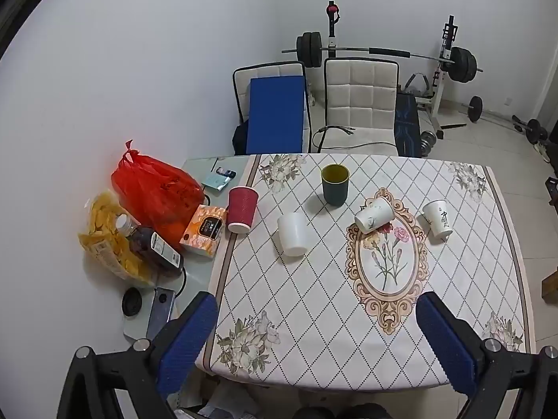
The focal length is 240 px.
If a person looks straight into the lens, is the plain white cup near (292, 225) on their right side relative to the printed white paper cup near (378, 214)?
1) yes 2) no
1) yes
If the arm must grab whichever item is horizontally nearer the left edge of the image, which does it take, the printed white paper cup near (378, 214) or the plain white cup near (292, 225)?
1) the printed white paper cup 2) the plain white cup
2) the plain white cup
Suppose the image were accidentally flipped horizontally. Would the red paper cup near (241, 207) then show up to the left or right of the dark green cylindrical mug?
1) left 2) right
2) right
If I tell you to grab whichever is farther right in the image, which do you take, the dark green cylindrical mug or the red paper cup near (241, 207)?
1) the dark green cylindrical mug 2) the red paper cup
1) the dark green cylindrical mug
